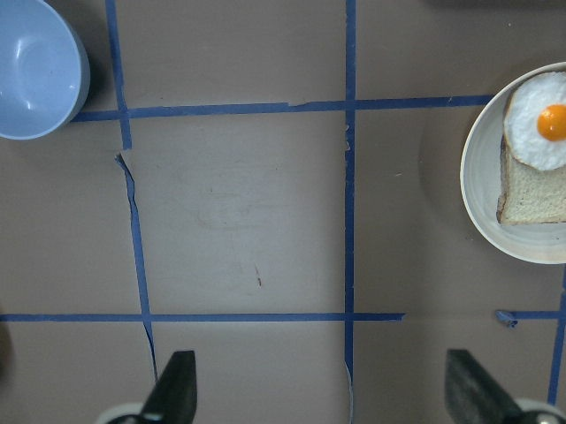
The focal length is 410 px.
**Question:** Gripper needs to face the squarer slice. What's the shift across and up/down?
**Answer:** 0.24m to the right; 0.05m up

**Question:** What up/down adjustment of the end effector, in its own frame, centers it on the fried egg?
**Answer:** 0.11m up

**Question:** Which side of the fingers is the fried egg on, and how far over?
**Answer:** 0.23m to the right

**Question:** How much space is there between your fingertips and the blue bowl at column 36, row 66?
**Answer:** 0.44m

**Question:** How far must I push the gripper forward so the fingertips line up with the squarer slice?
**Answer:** 0.26m

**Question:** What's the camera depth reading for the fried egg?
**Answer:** 0.39m

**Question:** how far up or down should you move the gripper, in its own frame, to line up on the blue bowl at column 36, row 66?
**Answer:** 0.18m up

